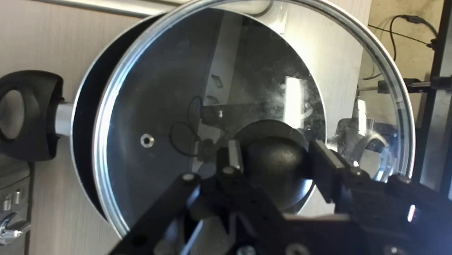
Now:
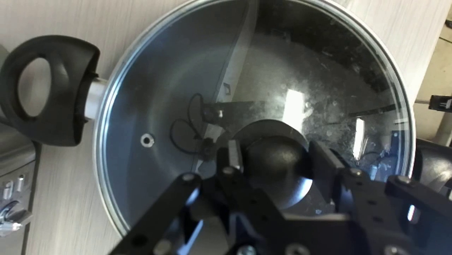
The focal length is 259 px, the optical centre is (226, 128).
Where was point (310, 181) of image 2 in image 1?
moved
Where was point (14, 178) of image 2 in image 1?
[12, 191]
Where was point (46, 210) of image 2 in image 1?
[43, 222]
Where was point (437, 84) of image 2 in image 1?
[409, 72]
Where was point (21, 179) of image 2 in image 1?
[18, 193]
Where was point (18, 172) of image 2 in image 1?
[15, 186]
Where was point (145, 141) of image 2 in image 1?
moved
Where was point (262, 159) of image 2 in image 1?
moved
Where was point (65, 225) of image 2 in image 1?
[62, 234]
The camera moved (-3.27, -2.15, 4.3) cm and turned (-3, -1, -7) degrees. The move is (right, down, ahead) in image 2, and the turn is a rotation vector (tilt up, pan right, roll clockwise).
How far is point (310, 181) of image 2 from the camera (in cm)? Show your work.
In image 1: it moved, so can't triangulate
Depth by eye: about 16.3 cm
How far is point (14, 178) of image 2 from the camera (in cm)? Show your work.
In image 1: (12, 191)
Lens distortion: small
Without the rotation = (12, 191) rotated by (3, 1, 7) degrees = (16, 151)
Disparity in y = 151 - 178 = -27 px
Pixels from centre = 151 - 128 = 23 px
Depth = (focal length * move down - pixels from centre * move ahead) / disparity = (259 * (-2.15) - 23 * 4.3) / (-27) = (-556.85 - 98.9) / (-27) = -655.75 / (-27) = 24.3 cm
